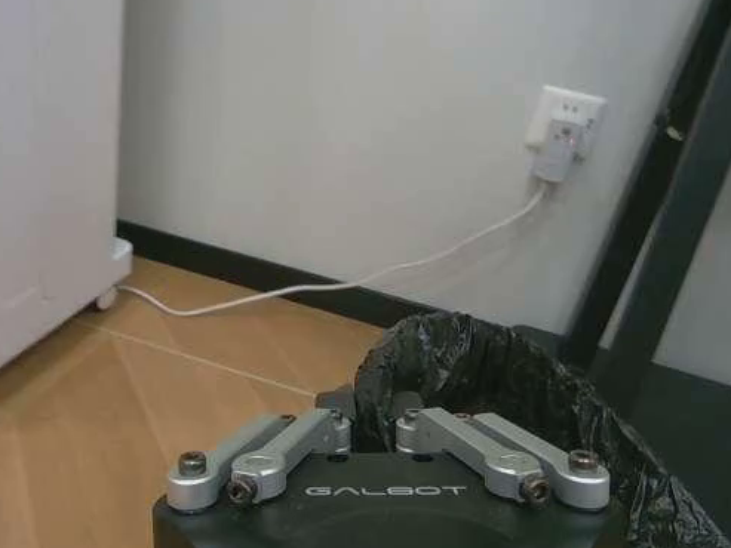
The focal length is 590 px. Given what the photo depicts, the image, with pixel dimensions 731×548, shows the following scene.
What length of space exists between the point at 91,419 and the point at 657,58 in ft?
2.785

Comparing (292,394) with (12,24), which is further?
(292,394)

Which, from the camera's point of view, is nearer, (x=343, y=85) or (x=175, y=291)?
(x=343, y=85)

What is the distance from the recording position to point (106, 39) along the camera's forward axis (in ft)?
2.166

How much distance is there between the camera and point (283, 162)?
933 millimetres

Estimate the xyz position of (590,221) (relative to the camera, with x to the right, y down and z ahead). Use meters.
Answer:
(0.334, -0.078, 0.881)

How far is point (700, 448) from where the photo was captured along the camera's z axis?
734 millimetres

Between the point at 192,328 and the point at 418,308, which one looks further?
the point at 418,308

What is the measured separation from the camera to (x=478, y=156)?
0.874 metres

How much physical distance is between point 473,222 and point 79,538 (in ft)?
2.182

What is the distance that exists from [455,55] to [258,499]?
785mm

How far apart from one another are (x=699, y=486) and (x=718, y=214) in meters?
0.389

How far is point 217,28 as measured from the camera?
0.870 meters

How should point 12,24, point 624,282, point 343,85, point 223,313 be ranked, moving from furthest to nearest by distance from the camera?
point 223,313, point 343,85, point 624,282, point 12,24

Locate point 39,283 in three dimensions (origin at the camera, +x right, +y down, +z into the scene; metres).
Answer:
(-0.377, 0.011, 0.655)

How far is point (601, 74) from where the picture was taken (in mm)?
800

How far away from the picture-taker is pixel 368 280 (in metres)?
0.968

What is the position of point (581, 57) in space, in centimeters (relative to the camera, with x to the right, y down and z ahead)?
(29.2, -29.4, 79.7)

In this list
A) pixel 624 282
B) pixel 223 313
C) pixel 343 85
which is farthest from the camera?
pixel 223 313

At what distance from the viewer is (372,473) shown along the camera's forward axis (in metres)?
0.160

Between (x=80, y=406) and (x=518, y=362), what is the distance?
592 mm

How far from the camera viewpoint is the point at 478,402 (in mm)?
283

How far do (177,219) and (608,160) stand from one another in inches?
27.58
